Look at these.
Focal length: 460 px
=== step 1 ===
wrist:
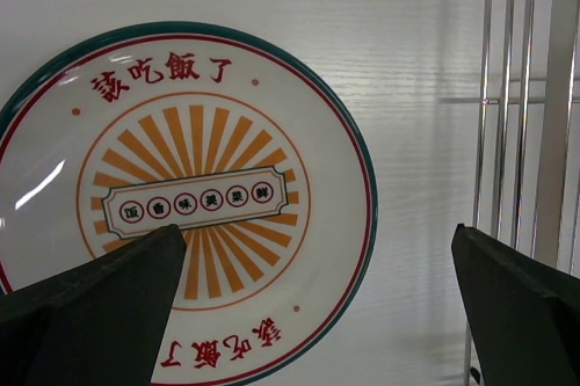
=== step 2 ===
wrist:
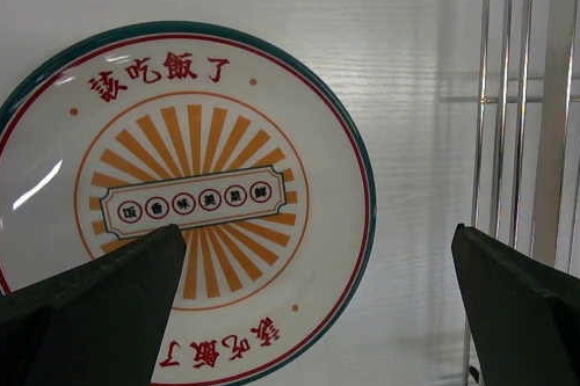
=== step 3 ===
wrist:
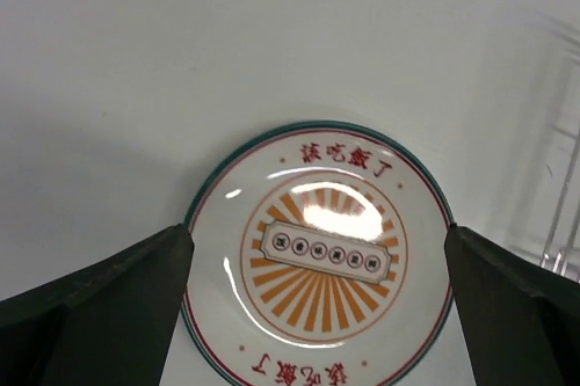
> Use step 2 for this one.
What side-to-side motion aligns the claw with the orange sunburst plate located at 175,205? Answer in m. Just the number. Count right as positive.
-0.080
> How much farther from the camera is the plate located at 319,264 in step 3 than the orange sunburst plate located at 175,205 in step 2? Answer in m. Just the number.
0.083
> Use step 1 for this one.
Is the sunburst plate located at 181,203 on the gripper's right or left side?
left
